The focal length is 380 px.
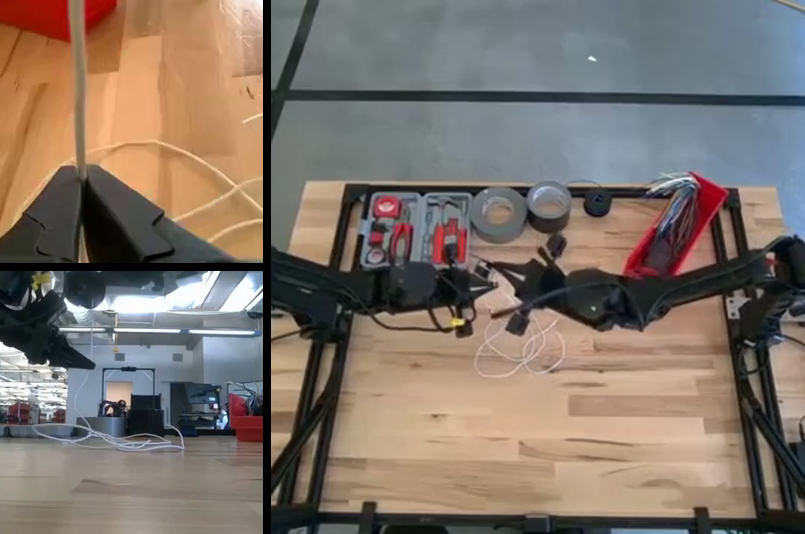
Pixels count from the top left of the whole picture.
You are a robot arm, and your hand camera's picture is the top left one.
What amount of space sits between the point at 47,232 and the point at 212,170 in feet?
0.73

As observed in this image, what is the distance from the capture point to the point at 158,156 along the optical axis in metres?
0.29

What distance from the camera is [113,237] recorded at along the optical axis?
2.82 inches

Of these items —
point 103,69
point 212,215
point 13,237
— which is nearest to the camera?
point 13,237

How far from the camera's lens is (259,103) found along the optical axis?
0.32 meters

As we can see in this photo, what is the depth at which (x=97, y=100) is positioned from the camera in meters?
0.35

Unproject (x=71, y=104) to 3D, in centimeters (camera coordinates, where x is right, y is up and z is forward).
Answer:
(-5.5, 2.4, 34.9)

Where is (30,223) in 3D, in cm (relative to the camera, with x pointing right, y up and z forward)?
(-1.8, -1.7, 6.8)

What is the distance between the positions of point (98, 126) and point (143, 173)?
0.06m

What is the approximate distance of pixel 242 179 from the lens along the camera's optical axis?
0.890 ft

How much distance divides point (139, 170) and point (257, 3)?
23.7 cm

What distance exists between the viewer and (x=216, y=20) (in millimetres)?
410

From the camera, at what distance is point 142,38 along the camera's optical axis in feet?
1.34

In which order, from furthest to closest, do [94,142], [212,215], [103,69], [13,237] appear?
[103,69] > [94,142] > [212,215] > [13,237]

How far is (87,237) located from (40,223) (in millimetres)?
24

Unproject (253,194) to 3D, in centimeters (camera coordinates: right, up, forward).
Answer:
(7.3, -3.9, 26.2)

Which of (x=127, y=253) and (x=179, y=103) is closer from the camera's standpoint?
(x=127, y=253)

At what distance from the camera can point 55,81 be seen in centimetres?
38.0

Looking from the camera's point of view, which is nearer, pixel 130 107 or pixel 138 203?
pixel 138 203

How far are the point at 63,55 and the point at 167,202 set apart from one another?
0.22 meters

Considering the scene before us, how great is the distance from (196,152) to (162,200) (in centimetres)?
4.8

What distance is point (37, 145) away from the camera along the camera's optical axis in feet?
1.04

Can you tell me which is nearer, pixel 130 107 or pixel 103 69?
pixel 130 107
